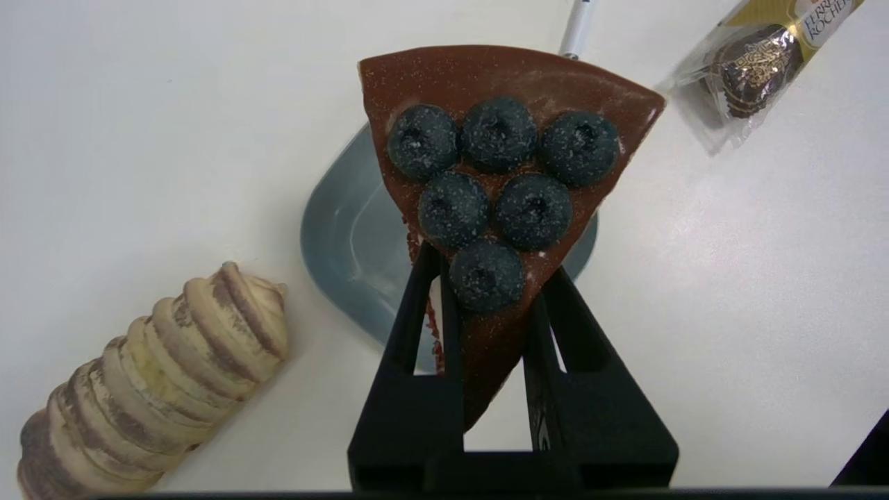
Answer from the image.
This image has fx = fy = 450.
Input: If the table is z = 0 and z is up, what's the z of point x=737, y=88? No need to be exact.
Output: 1 inch
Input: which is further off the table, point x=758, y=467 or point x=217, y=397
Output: point x=217, y=397
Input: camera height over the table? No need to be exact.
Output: 10 inches
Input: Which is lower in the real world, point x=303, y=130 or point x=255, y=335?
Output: point x=303, y=130
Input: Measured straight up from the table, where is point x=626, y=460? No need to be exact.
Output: 7 inches
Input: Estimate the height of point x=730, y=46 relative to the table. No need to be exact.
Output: 1 inch
